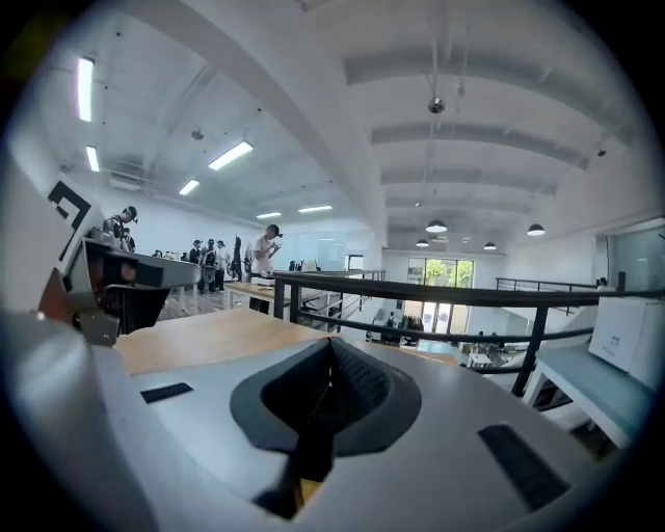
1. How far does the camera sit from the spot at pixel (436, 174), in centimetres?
367.0
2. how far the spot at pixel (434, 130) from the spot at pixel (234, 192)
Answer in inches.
265.2
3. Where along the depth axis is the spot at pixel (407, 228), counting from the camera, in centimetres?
646.3
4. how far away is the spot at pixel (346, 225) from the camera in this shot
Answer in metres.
6.022
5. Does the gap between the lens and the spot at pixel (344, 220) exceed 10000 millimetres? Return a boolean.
false
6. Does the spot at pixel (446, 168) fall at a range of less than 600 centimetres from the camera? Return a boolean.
true
